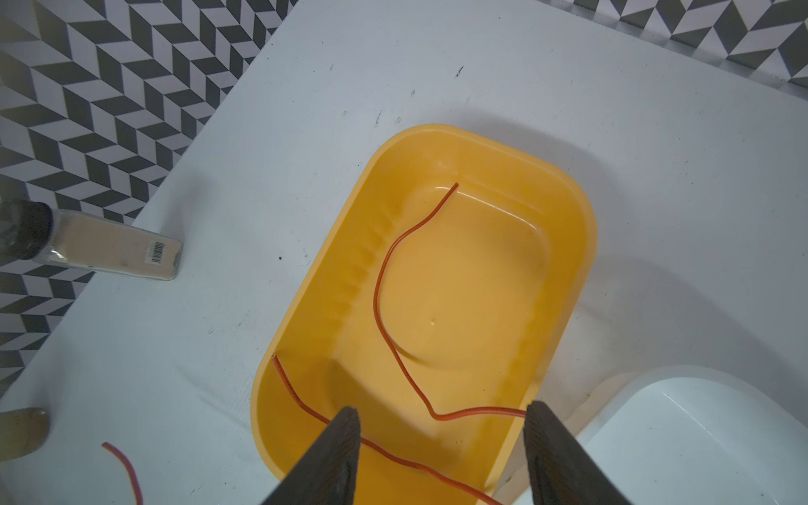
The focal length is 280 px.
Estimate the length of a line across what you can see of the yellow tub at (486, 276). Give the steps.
Actual size ~ 16.6 cm
Edges: (307, 273), (542, 378)
Apparent size = sqrt((542 - 307)**2 + (378 - 273)**2) = 257 px
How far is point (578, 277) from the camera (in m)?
0.17
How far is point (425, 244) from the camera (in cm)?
25.3
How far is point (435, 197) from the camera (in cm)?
25.8
